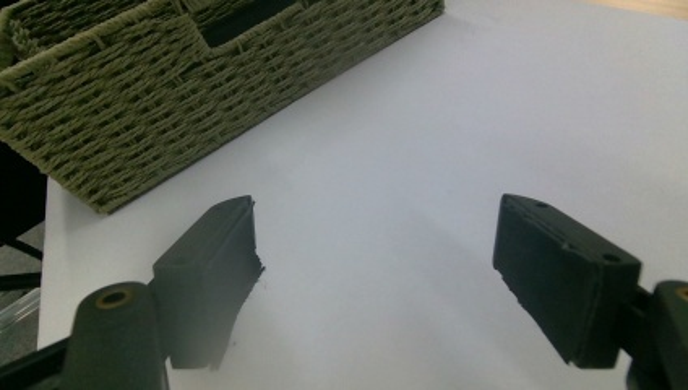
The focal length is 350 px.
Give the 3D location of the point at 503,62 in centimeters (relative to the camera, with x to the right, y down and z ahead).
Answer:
(13.0, -10.7, 28.5)

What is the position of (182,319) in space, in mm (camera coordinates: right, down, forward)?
(-31, 24, 68)

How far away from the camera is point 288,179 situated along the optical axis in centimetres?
26.5

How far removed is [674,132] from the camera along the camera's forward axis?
0.203 m

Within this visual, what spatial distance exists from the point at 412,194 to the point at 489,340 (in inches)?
3.77

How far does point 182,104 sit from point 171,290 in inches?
9.74

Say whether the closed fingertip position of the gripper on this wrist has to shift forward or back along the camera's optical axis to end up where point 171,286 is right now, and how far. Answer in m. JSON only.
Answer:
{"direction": "back", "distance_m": 0.046}

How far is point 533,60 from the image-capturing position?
0.276 metres

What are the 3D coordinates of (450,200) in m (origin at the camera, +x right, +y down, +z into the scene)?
(0.065, 0.004, 0.215)

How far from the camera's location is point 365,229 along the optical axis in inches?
8.60

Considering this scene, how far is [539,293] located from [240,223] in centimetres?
7.2

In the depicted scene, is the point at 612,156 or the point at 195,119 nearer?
the point at 612,156

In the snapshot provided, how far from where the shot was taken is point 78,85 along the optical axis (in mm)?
236

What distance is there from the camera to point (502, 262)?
95 mm

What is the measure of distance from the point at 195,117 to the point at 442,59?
21.7 centimetres

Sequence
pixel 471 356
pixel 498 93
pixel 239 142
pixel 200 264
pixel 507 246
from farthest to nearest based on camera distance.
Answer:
pixel 239 142 > pixel 498 93 > pixel 471 356 > pixel 507 246 > pixel 200 264

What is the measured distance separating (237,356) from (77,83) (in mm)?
208

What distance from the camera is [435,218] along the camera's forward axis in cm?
21.0

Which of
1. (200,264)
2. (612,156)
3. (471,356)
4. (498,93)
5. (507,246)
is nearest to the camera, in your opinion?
(200,264)

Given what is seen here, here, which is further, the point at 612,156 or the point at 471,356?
the point at 612,156

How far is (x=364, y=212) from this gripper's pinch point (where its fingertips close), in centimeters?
11.5

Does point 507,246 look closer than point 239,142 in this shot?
Yes

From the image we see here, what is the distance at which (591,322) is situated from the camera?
6.8cm

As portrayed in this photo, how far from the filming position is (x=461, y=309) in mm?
174

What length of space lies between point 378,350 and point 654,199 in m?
0.163

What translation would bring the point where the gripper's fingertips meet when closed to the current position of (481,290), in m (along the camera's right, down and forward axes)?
(0.061, 0.042, 0.065)

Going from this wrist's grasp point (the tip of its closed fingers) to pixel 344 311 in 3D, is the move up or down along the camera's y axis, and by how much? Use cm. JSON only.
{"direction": "down", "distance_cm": 5.6}
